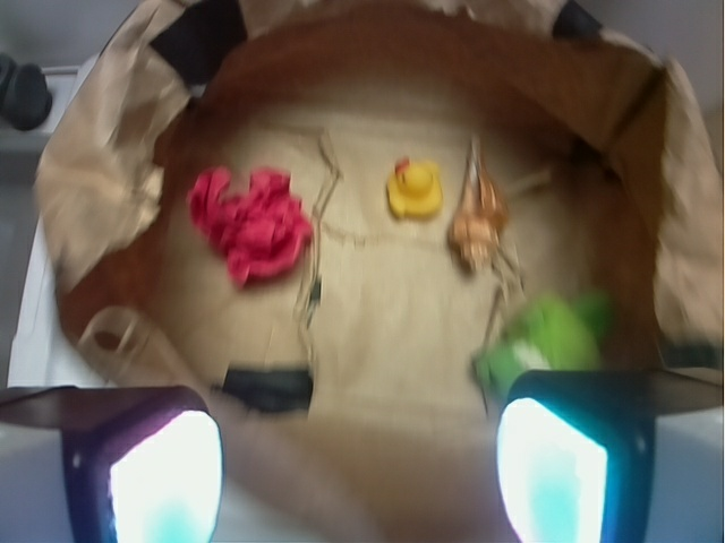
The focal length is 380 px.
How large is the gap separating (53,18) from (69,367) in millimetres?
228

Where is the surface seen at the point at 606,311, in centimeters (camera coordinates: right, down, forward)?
(13.6, 1.8, 18.7)

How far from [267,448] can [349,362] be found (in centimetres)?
6.4

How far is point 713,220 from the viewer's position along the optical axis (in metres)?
0.12

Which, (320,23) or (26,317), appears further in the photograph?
(26,317)

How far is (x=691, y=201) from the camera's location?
0.407ft

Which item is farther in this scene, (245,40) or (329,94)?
(329,94)

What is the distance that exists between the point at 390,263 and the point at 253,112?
124mm

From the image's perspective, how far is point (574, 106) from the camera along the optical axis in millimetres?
166

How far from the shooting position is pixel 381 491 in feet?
0.65

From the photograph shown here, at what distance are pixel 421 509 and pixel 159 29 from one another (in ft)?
0.82

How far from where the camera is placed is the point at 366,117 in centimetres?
22.5

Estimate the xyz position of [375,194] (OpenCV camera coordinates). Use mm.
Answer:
(19, -50, 224)

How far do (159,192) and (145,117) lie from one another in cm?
2.9

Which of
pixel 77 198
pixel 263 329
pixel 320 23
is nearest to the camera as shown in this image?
pixel 77 198

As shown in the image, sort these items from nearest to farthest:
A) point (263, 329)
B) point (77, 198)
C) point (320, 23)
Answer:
point (77, 198), point (320, 23), point (263, 329)

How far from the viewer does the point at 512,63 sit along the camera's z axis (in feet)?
0.57

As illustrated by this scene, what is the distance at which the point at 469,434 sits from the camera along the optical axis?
8.01 inches

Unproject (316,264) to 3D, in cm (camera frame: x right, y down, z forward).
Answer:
(-1.6, -0.7, 21.5)

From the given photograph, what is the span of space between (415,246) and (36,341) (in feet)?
0.76

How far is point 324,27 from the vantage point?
171 millimetres

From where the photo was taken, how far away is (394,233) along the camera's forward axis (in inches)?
8.74

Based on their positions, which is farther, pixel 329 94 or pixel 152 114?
pixel 329 94
